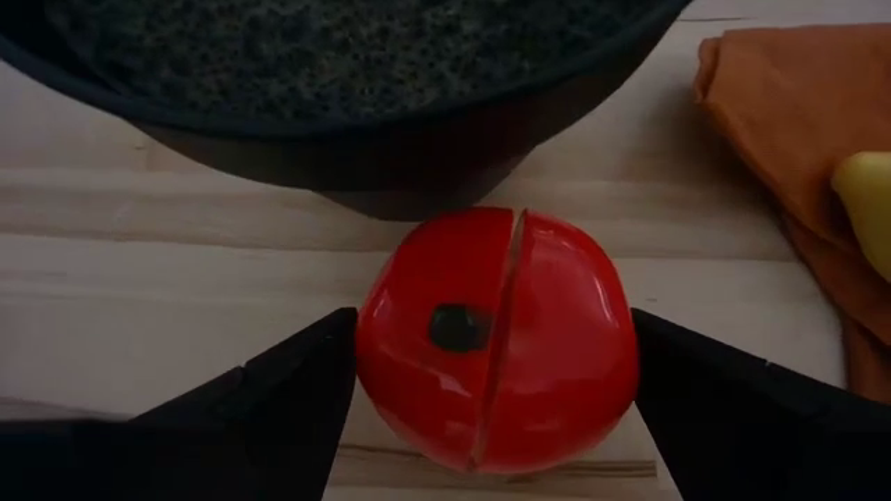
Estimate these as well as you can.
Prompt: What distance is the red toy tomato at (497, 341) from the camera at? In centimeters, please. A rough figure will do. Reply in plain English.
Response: About 9 cm from the camera.

